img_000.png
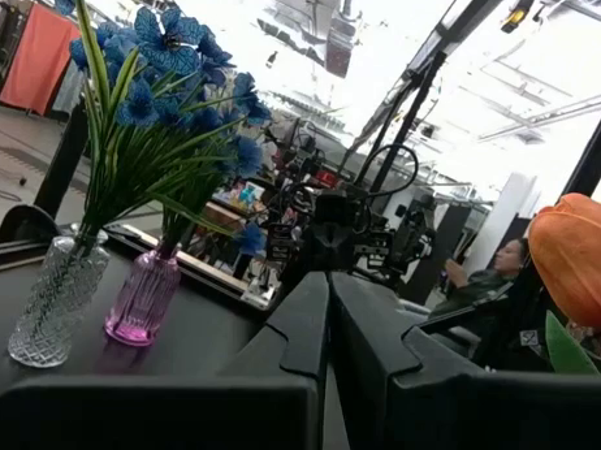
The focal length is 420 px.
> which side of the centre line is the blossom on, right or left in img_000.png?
Left
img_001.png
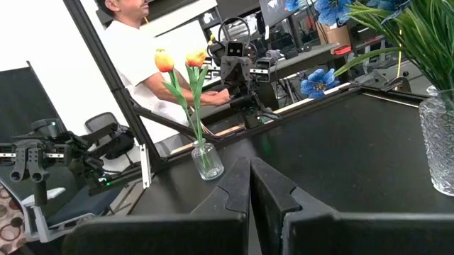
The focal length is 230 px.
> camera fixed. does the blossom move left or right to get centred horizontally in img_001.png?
Left
